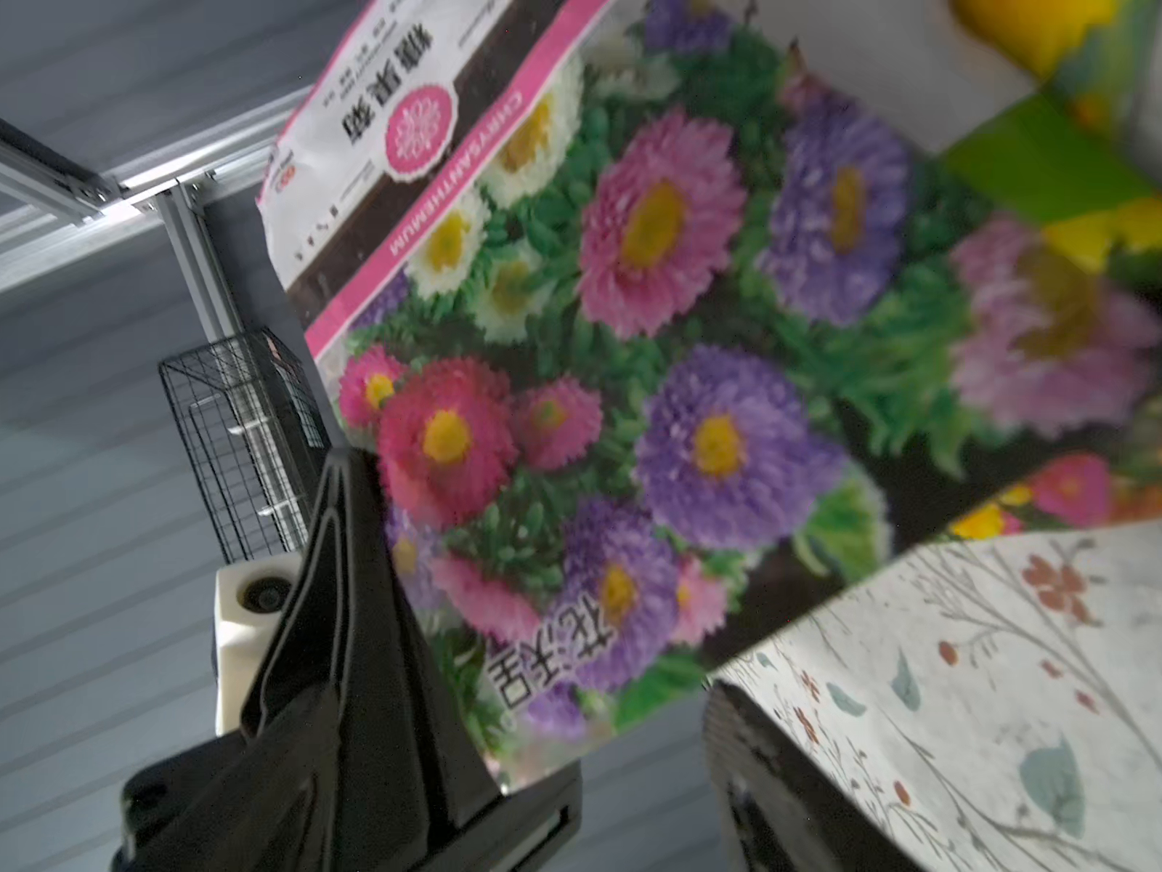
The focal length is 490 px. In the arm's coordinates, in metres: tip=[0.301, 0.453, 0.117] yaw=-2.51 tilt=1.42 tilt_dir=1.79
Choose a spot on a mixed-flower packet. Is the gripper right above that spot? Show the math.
Mixed-flower packet: pixel (700, 346)
Where the gripper would land: (534, 706)
Offset right in the image ≈ -0.050 m (measured parallel to the ground, though from here the point appears right of the landing spot)
Offset up in the image ≈ 0.019 m
Image right, in the arm's axes = (cos(yaw), sin(yaw)) = (cos(-2.51), sin(-2.51)) = (-0.807, -0.590)
Image up, in the arm's axes = (-sin(yaw), cos(yaw)) = (0.590, -0.807)
Move = offset right × image right + offset up × image up = -0.050 × (-0.807, -0.590) + 0.019 × (0.590, -0.807) = (0.052, 0.014) m
Goal = tip + move = (0.301, 0.453) + (0.052, 0.014) = (0.353, 0.467) m
Distance to move = √(0.052² + 0.014²) = 0.054 m
Lined up (within 0.02 m)? 0.054 ≥ 0.02, so no
